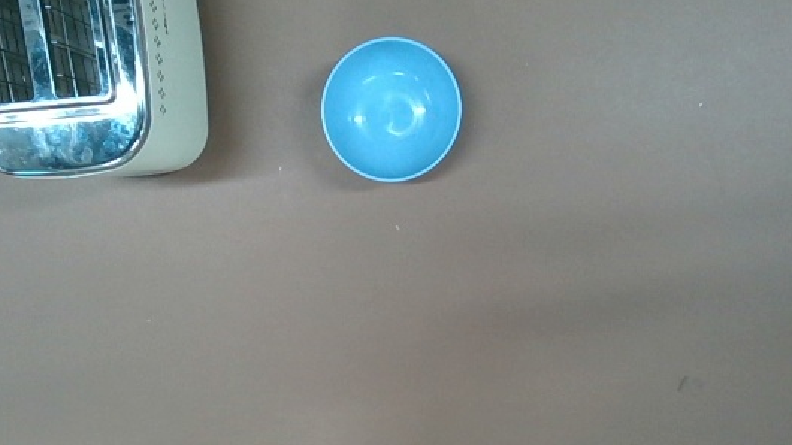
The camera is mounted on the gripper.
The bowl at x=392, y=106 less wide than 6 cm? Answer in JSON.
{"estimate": false}
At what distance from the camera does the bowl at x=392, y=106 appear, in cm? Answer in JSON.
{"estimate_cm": 58.7}
